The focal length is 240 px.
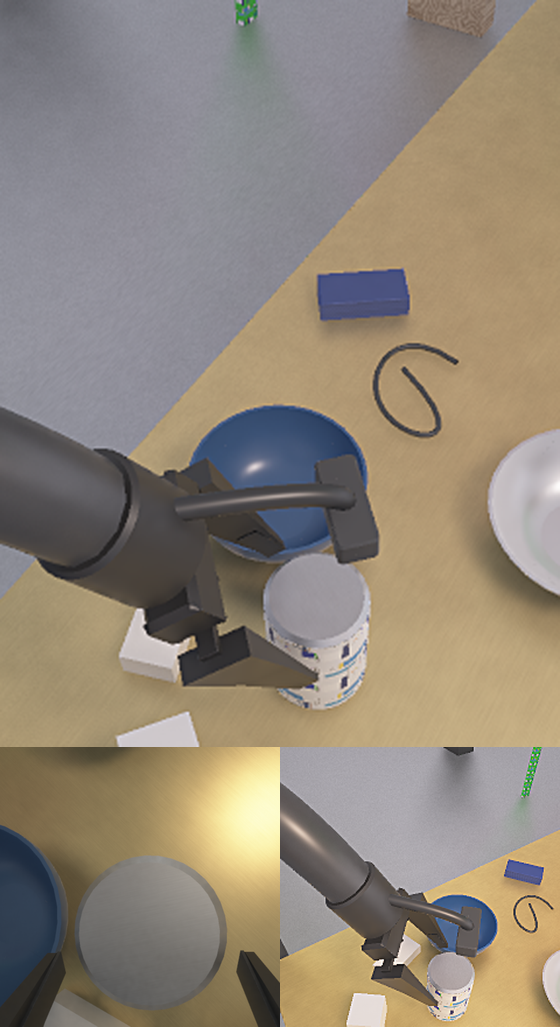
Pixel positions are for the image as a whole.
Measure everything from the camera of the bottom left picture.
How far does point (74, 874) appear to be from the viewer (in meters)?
0.236

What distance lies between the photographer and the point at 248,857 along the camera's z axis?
0.693 feet

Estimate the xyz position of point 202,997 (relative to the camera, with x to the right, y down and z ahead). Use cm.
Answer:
(5.6, 9.8, 21.1)

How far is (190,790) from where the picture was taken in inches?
8.76

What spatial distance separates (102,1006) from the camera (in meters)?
0.225

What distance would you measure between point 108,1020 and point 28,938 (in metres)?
0.106

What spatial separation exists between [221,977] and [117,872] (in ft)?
0.500

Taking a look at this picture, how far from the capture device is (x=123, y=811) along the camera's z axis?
231 mm

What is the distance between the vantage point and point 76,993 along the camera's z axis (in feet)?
0.752

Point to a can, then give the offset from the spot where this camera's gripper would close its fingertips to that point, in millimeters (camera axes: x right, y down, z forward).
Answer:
[150, 932], offset (-1, -19, -17)

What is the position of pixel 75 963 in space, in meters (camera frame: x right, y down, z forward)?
(-0.060, 0.072, 0.231)

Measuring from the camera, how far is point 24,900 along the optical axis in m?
0.238

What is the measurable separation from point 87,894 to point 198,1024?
0.168m

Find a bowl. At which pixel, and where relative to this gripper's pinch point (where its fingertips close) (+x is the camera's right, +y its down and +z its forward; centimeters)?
(7, 914), offset (-13.3, -1.4, 11.1)

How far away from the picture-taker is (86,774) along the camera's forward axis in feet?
0.784

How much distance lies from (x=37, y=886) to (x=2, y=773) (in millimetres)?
124
